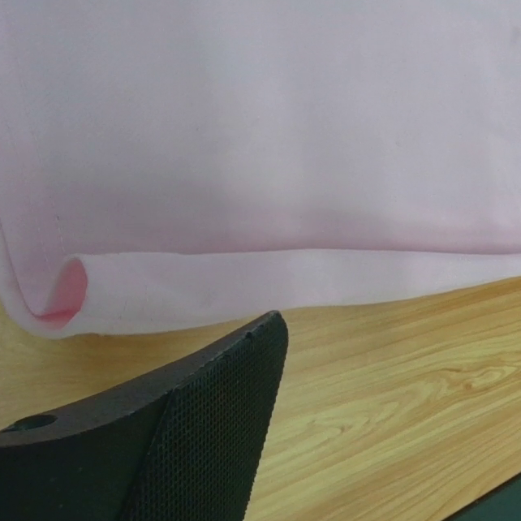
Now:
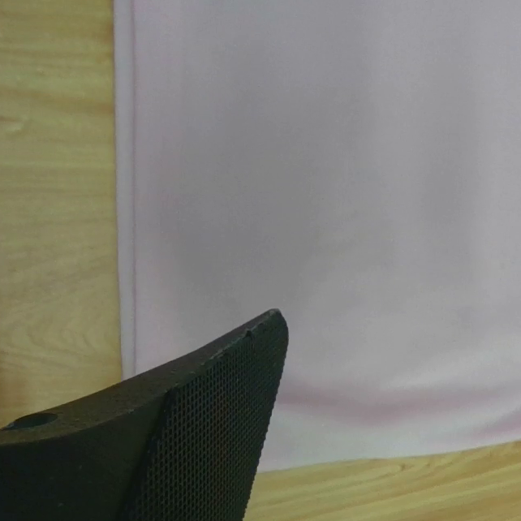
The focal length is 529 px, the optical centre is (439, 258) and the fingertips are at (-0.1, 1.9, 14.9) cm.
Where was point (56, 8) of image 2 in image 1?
out of view
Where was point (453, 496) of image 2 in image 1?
[399, 449]
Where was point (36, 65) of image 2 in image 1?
out of view
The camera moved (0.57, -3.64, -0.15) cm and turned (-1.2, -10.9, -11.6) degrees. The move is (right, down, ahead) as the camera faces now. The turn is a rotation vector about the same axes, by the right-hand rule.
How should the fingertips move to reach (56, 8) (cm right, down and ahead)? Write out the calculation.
In image 1: out of view, so can't triangulate
Estimated depth ≈ 19.3 cm
Right of the camera ≈ -14.2 cm
Down from the camera ≈ -9.3 cm
Offset = (right, down, depth) - fingertips = (-14.2, -9.3, 19.3) - (-0.1, 1.9, 14.9) = (-14.1, -11.2, 4.4) cm
Would the fingertips close on that exact spot? no
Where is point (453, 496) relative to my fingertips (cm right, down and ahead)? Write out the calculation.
In image 1: (399, 449)
Lens distortion: small
Corrected for the turn = (399, 449) rotated by (1.2, 10.9, 11.6) degrees = (463, 434)
Disparity in y = 434 - 496 = -62 px
Pixels from centre = 434 - 258 = 176 px
Depth = (focal length · move down - pixels from centre · move ahead) / disparity = (529 · (-3.64) - 176 · (-0.15)) / (-62) = (-1925.56 - (-26.4)) / (-62) = -1899.16 / (-62) = 30.6 cm
Right of the camera = (x - centre x) · depth / focal length = (453 - 439) · 30.6 / 529 = 0.8 cm
Down from the camera = (y - centre y) · depth / focal length = (496 - 258) · 30.6 / 529 = 13.8 cm
Offset = (right, down, depth) - fingertips = (0.8, 13.8, 30.6) - (-0.1, 1.9, 14.9) = (0.9, 11.9, 15.7) cm
Would the fingertips close on that exact spot? no
